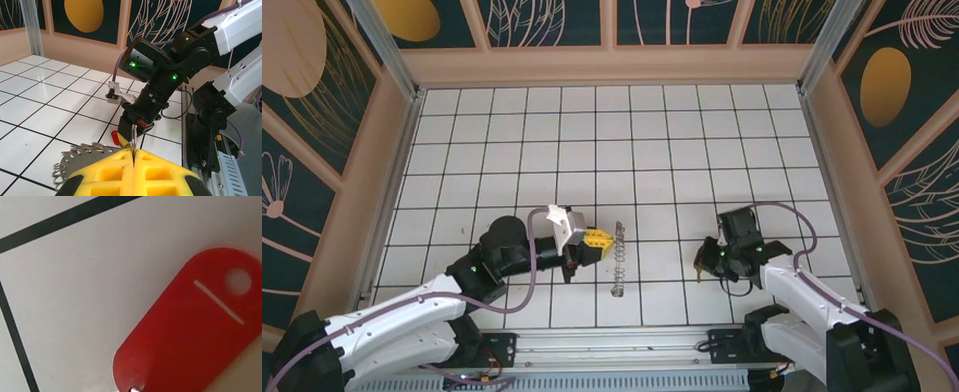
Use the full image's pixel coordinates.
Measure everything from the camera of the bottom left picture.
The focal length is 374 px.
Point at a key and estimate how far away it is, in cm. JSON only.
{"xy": [197, 331], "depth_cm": 8.6}
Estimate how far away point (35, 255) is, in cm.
10.3
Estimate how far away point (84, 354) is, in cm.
10.4
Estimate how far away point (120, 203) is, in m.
0.088
